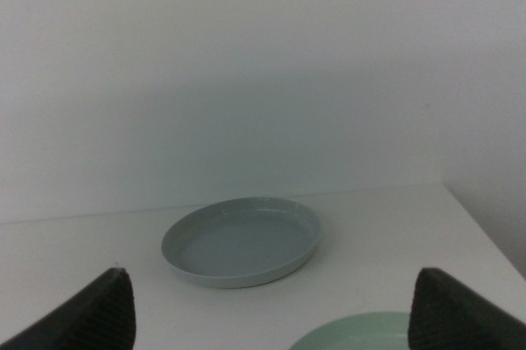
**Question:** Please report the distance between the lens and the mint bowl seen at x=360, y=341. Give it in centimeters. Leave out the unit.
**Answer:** 38.1

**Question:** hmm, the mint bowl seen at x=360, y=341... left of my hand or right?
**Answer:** right

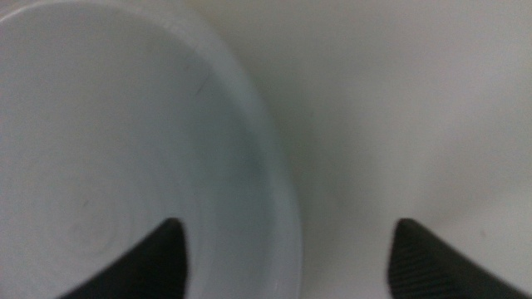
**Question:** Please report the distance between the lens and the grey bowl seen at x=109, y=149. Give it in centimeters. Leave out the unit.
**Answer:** 16.7

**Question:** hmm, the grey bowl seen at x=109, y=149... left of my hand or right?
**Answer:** left

